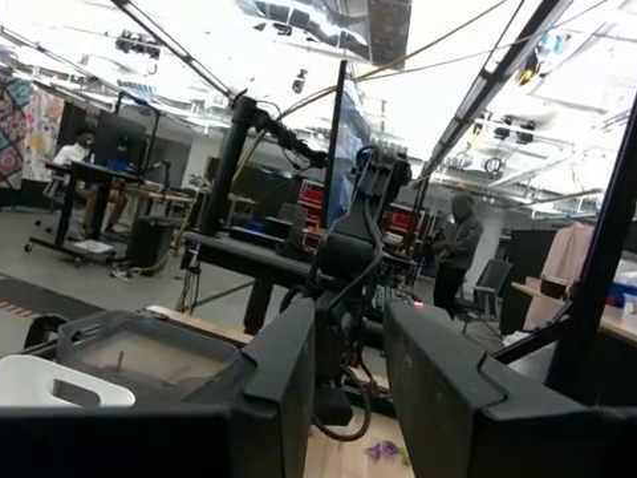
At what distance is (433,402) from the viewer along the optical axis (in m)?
0.074

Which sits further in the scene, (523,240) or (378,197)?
(523,240)

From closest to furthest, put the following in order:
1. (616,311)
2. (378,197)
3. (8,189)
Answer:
(378,197)
(616,311)
(8,189)

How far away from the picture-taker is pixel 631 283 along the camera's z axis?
2.262 m

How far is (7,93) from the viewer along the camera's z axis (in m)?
5.156

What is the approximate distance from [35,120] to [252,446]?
6.623 meters

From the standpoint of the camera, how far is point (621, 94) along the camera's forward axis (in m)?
4.102

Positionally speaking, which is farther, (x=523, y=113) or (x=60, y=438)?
(x=523, y=113)

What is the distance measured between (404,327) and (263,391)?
0.123 feet

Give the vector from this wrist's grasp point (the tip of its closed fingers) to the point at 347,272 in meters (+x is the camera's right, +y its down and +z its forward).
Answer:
(0.026, 0.021, 0.412)

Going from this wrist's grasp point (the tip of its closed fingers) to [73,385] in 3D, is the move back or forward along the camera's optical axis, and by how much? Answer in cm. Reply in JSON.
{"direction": "forward", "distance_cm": 29.6}

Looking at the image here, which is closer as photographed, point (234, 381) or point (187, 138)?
point (234, 381)

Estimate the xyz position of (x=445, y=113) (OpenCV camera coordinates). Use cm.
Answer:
(134.9, -133.8, 460.9)

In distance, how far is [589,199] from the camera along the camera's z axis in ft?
16.204

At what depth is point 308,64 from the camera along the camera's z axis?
4.749 metres

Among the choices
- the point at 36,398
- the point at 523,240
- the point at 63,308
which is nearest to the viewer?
the point at 36,398

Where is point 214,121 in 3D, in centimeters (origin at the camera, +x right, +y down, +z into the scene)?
(-129.7, -145.8, 532.7)

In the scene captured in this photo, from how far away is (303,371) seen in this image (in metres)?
0.075

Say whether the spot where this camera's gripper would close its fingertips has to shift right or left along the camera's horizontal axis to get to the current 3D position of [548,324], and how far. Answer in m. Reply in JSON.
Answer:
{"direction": "right", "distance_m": 0.350}

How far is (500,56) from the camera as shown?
2.783 metres

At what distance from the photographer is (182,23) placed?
436.3 cm

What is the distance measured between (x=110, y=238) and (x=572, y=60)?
4.899 m

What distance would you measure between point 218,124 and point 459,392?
5609mm

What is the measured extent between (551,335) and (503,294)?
175.19 inches

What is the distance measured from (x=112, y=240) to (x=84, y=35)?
103.47 inches

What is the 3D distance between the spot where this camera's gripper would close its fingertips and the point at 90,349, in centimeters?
57.3

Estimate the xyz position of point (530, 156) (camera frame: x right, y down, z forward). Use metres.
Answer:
(2.463, -0.966, 5.031)
